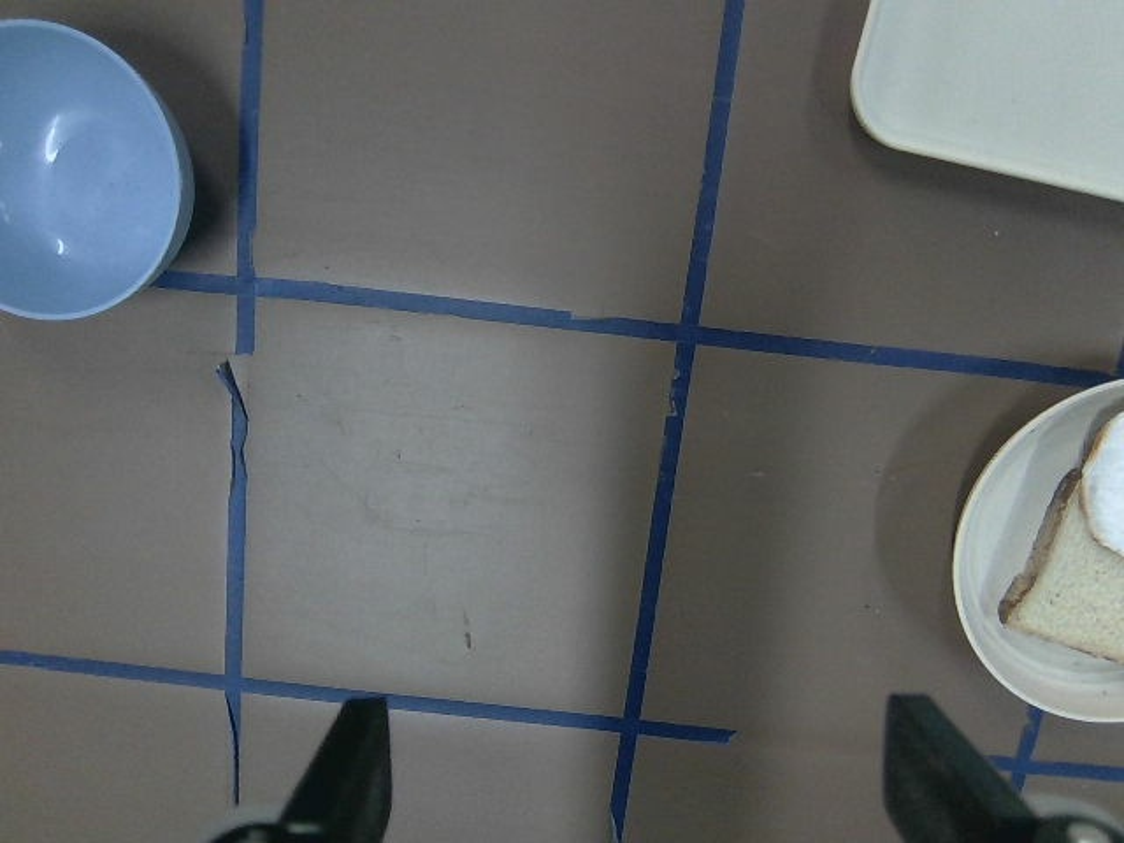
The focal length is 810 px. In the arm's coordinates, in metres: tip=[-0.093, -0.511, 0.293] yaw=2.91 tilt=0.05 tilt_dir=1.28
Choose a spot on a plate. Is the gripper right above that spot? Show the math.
Plate: pixel (1079, 685)
Where the gripper would land: (594, 440)
Error right in the picture ~ 0.279 m
Error up in the picture ~ -0.148 m
Picture right, in the arm's axes = (cos(yaw), sin(yaw)) = (cos(2.91), sin(2.91)) = (-0.973, 0.230)
Picture up, in the arm's axes = (-sin(yaw), cos(yaw)) = (-0.230, -0.973)
Move = error right * picture right + error up * picture up = 0.279 * (-0.973, 0.230) + (-0.148) * (-0.230, -0.973) = (-0.237, 0.208) m
New position = tip + move = (-0.093, -0.511) + (-0.237, 0.208) = (-0.330, -0.303) m
Distance to move = sqrt((-0.237)**2 + 0.208**2) = 0.315 m
Lined up (within 0.02 m)? 0.315 >= 0.02, so no
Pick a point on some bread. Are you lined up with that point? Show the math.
Bread: pixel (1066, 598)
Where the gripper would land: (594, 440)
Error right in the picture ~ 0.261 m
Error up in the picture ~ -0.091 m
Picture right, in the arm's axes = (cos(yaw), sin(yaw)) = (cos(2.91), sin(2.91)) = (-0.973, 0.230)
Picture up, in the arm's axes = (-sin(yaw), cos(yaw)) = (-0.230, -0.973)
Move = error right * picture right + error up * picture up = 0.261 * (-0.973, 0.230) + (-0.091) * (-0.230, -0.973) = (-0.233, 0.149) m
New position = tip + move = (-0.093, -0.511) + (-0.233, 0.149) = (-0.326, -0.362) m
Distance to move = sqrt((-0.233)**2 + 0.149**2) = 0.277 m
Lined up (within 0.02 m)? 0.277 >= 0.02, so no
